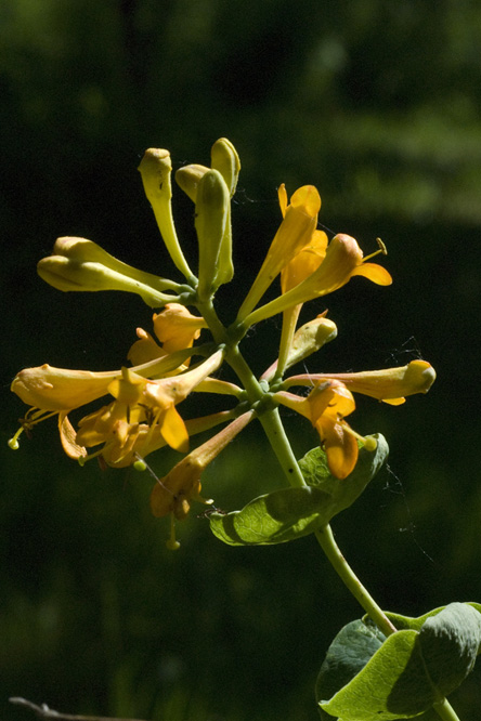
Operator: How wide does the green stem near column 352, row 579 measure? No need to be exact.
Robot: 3 millimetres
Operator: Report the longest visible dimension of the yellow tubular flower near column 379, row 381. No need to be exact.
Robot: 33 millimetres
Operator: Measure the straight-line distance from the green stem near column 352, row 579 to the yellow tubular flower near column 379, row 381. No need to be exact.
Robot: 43 millimetres
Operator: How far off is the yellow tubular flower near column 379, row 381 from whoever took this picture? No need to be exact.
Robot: 261 millimetres
